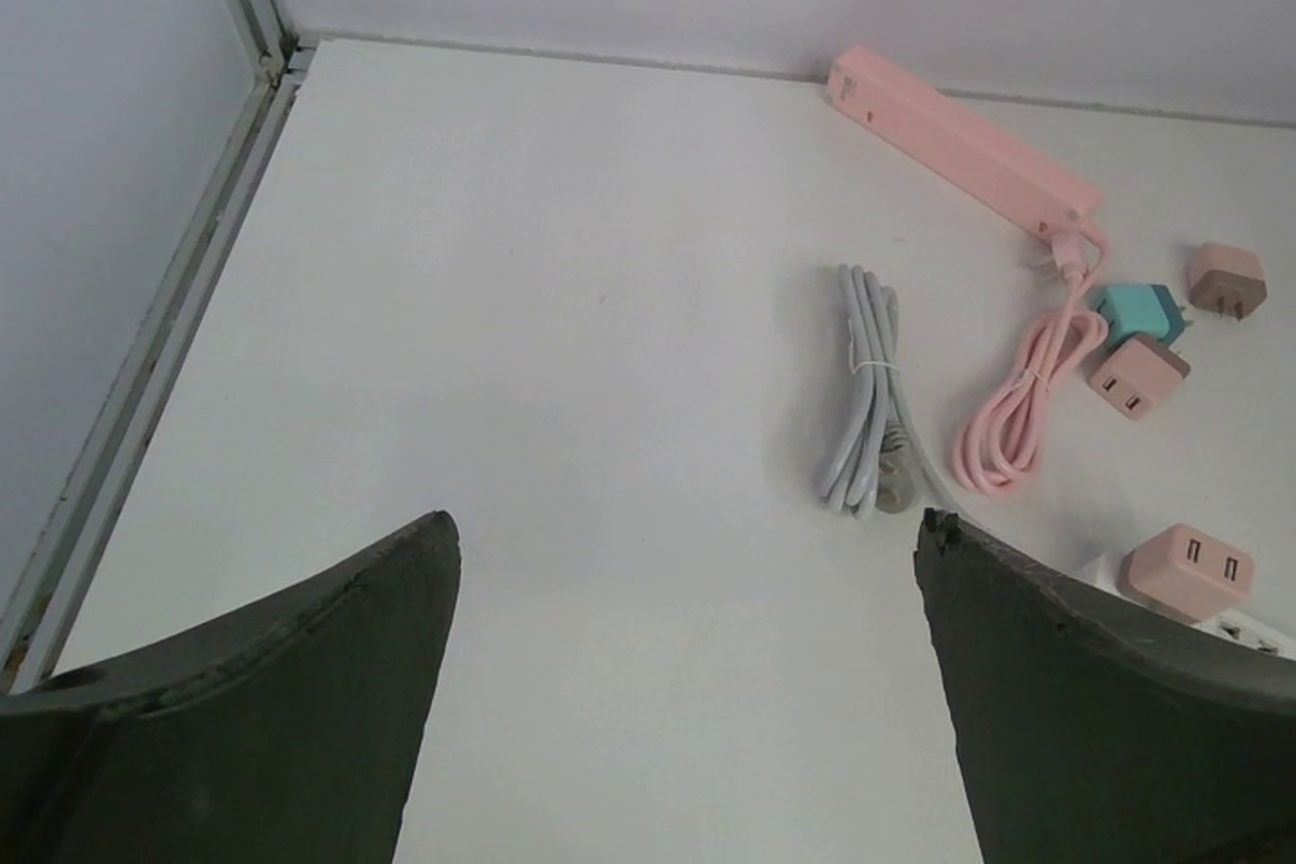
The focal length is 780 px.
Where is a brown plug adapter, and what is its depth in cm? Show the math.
Location: (1228, 292)
Edge pixels: (1217, 311), (1237, 250)
Apparent span = √((1237 − 1217)² + (311 − 250)²) = 64 px
Actual span ≈ 4.7 cm
Depth = focal length × actual span / apparent span = 780 × 4.7 / 64 = 57.3 cm
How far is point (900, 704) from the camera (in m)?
0.385
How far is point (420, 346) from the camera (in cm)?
46.6
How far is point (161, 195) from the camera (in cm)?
49.7
